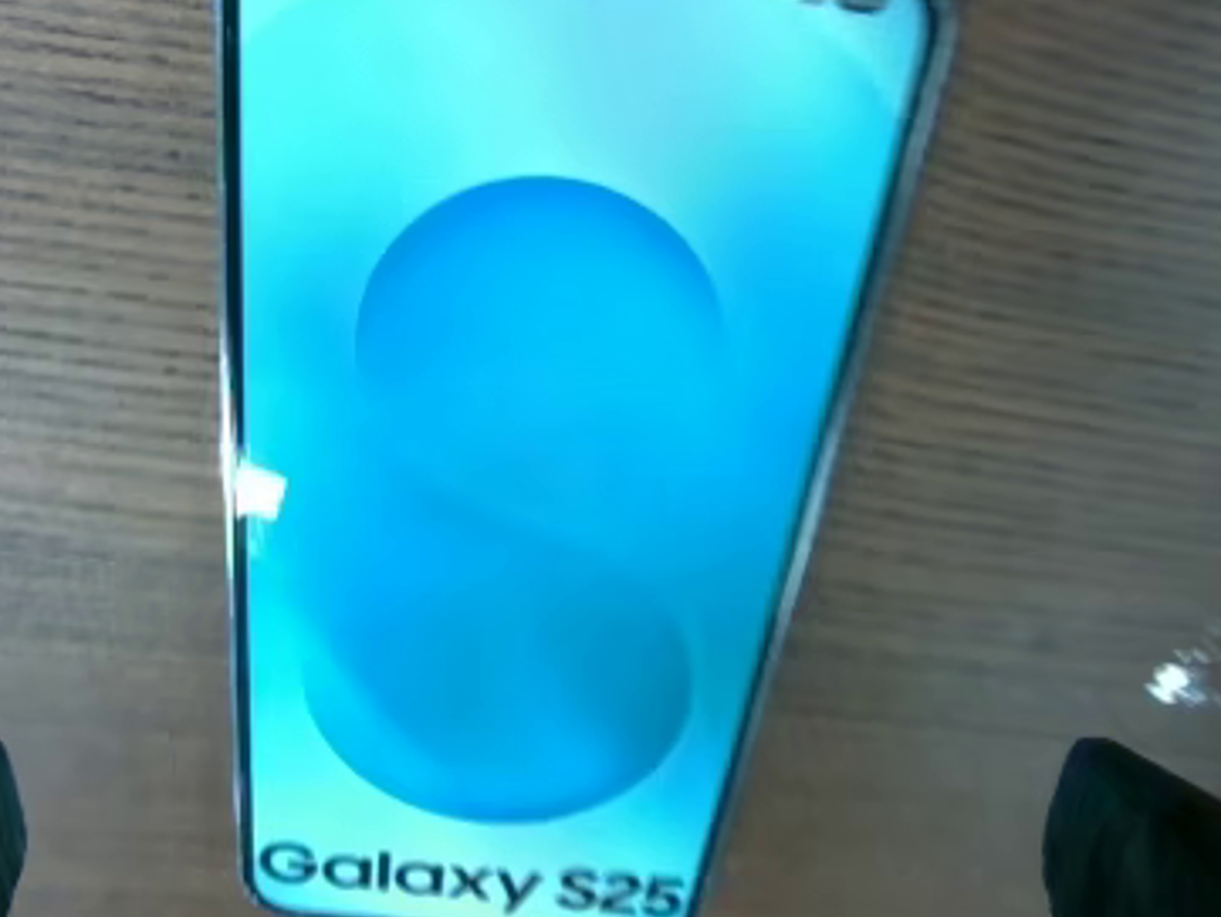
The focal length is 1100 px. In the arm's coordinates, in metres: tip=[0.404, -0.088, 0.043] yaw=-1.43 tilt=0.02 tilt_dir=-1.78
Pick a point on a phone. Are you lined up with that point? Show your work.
Phone: pixel (583, 103)
Spot straight below the gripper: (536, 534)
Gap right in the image ≈ 0.004 m
Gap up in the image ≈ 0.051 m
Image right, in the arm's axes = (cos(yaw), sin(yaw)) = (cos(-1.43), sin(-1.43)) = (0.140, -0.990)
Image up, in the arm's axes = (-sin(yaw), cos(yaw)) = (0.990, 0.140)
Move = gap right × image right + gap up × image up = 0.004 × (0.140, -0.990) + 0.051 × (0.990, 0.140) = (0.051, 0.003) m
Goal = tip + move = (0.404, -0.088) + (0.051, 0.003) = (0.455, -0.085) m
Distance to move = √(0.051² + 0.003²) = 0.051 m
Lined up (within 0.02 m)? 0.051 ≥ 0.02, so no
